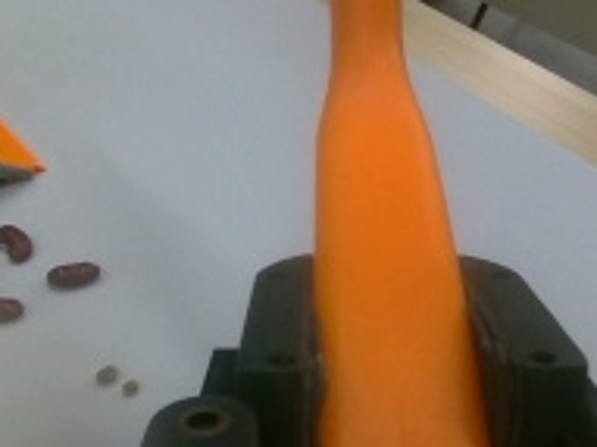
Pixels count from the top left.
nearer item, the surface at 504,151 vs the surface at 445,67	surface at 504,151
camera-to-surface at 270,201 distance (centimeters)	26
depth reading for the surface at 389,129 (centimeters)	10
